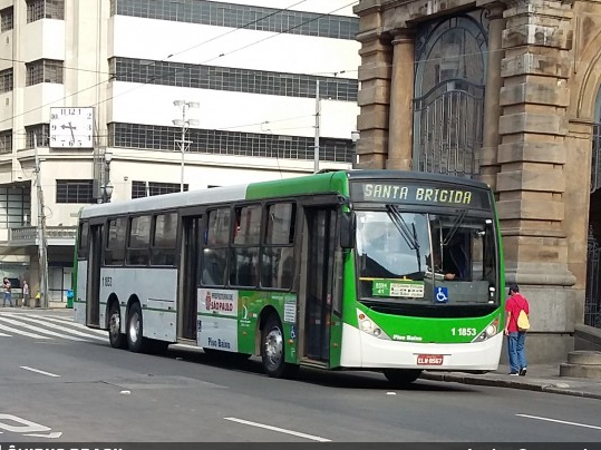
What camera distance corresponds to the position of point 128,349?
29.0m

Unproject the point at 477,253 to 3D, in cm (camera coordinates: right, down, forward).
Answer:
(272, 44, 2049)

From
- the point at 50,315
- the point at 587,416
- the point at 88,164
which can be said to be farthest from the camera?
the point at 88,164

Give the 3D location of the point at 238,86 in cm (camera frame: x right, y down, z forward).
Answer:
(-330, -734, 7065)

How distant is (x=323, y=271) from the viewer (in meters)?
20.7

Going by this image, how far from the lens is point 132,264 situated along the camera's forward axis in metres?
28.6

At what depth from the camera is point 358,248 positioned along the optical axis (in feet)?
65.2

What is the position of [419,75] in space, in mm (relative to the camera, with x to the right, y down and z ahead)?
(2673, -3360, 29909)

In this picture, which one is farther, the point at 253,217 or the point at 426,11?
the point at 426,11

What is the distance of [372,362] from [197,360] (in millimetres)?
7878

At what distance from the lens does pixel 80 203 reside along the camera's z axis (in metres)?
71.6

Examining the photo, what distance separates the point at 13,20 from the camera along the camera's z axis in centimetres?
7399

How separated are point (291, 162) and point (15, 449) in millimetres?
60845

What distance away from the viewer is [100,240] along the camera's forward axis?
31.1m

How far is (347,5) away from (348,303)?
2166 inches

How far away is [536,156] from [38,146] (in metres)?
49.7

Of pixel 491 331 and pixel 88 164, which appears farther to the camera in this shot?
pixel 88 164

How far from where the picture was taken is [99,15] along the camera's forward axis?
228 ft

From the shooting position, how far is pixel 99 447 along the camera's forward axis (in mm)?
12229

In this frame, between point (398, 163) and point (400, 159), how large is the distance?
123 mm

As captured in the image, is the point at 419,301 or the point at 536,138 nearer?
the point at 419,301

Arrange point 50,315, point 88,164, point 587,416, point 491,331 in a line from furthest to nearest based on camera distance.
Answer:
point 88,164 > point 50,315 > point 491,331 > point 587,416

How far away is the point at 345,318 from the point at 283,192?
3186 millimetres
